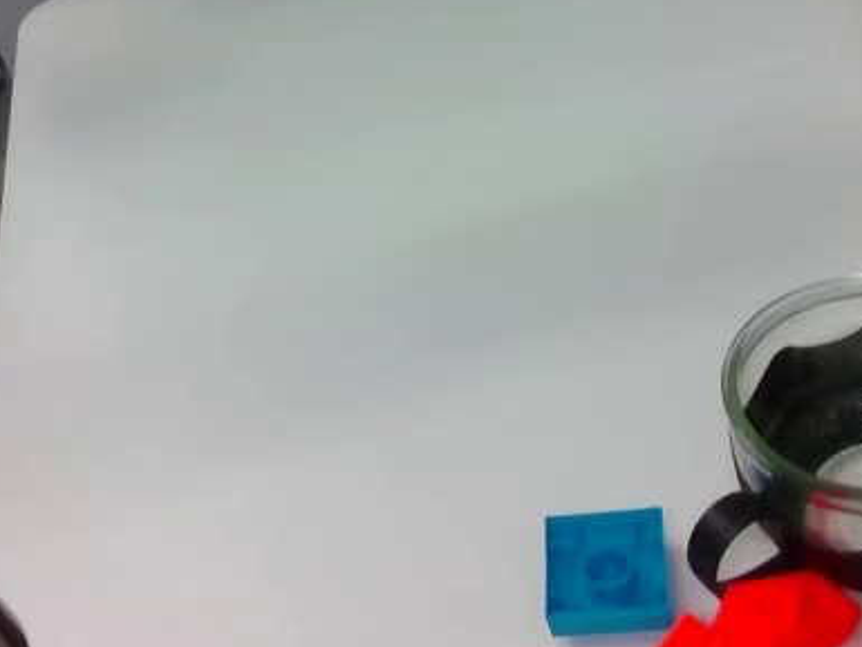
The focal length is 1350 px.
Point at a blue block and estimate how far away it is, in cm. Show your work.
Pixel: (605, 574)
Opposite edges: (544, 577), (669, 568)
Span in the image = √((669 - 544)² + (577 - 568)²) = 125 px
Physical span ≈ 3.2 cm
Depth = focal length · physical span / span in the image = 1350 · 3.2 / 125 = 34.6 cm
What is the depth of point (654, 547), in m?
0.357
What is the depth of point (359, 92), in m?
0.583
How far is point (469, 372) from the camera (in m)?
0.436
